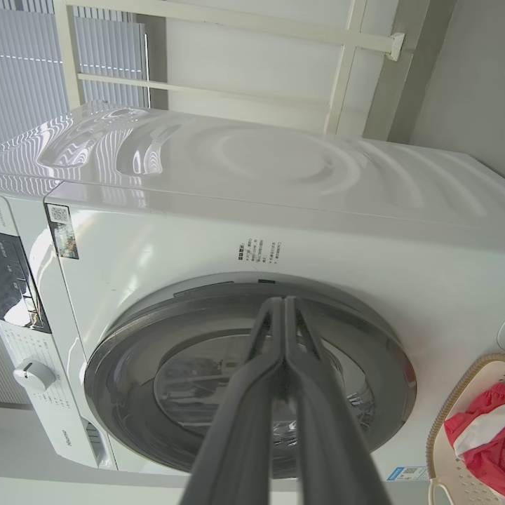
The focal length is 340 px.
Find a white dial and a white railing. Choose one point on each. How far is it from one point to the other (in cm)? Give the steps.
White dial: pixel (35, 376), depth ≈ 51.4 cm
White railing: pixel (346, 37), depth ≈ 107.3 cm
Offset across the image ≈ 108.9 cm
Depth offset = 107.3 - 51.4 = 55.9 cm
Distance = √(offset across the image² + depth offset²) = √(108.9² + 55.9²) = 122.4 cm
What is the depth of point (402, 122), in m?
1.085
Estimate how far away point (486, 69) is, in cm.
75.6
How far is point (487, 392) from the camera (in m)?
0.511
